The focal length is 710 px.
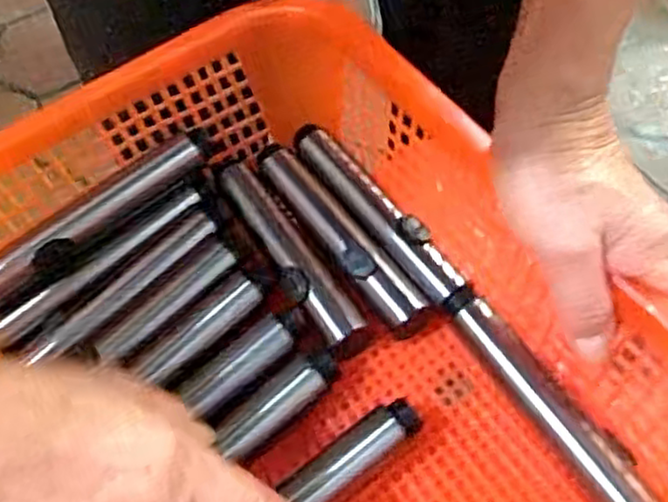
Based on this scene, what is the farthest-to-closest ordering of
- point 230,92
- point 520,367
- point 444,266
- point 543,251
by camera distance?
point 230,92, point 444,266, point 520,367, point 543,251

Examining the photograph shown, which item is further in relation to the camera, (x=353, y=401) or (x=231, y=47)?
(x=231, y=47)

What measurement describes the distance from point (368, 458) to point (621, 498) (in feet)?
0.38

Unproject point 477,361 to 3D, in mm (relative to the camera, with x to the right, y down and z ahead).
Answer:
(76, 58, 370)

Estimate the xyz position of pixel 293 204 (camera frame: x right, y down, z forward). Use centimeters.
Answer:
(-2.4, -2.8, 42.1)

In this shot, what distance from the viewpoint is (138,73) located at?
395 mm

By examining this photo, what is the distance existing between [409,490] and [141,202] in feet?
0.72

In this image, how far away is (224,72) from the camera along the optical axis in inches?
16.47

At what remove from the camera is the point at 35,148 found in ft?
1.28

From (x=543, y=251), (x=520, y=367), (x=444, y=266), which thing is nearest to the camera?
(x=543, y=251)

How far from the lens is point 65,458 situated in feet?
0.82

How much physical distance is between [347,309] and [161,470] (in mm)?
141

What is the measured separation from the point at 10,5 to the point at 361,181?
4.550ft

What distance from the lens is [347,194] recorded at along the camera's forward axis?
16.47 inches

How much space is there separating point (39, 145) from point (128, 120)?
0.05 metres

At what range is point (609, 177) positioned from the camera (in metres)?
0.28

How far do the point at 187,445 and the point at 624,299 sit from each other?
0.18 meters

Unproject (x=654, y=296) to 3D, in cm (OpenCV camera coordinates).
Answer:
(12.9, 1.8, 27.7)

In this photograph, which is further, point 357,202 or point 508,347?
point 357,202

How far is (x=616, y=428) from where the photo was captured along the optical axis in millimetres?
332

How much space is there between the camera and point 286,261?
397 mm

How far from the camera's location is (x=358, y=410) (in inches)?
14.49

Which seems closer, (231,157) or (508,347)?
(508,347)
